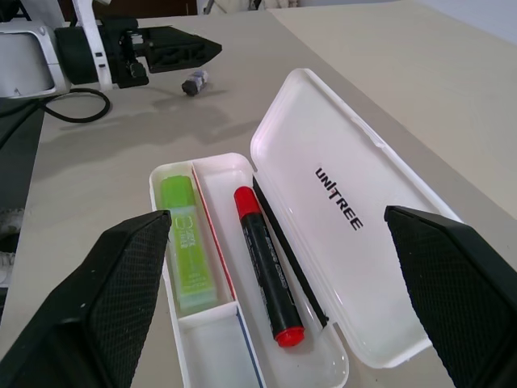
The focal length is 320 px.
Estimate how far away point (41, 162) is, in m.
0.314
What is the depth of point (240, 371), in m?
0.179
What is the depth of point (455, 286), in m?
0.069
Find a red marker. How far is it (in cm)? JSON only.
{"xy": [266, 277], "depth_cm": 21.1}
